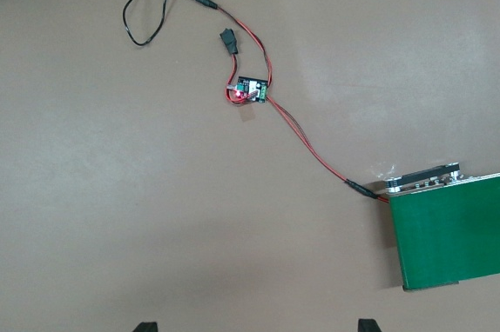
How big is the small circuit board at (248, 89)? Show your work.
Physical size ≈ 4.9 cm
Opposite edges: (236, 87), (266, 92)
Apparent size = sqrt((266 - 236)^2 + (92 - 87)^2) = 30 px
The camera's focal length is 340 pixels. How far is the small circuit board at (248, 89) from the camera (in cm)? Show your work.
Distance = focal length * physical size / apparent size = 340 * 4.9 / 30 = 55.5 cm
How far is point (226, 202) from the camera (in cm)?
58.4
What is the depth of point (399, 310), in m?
0.596
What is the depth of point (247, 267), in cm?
60.0
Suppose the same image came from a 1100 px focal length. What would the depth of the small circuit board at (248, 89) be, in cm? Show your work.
Distance = focal length * physical size / apparent size = 1100 * 4.9 / 30 = 179.7 cm
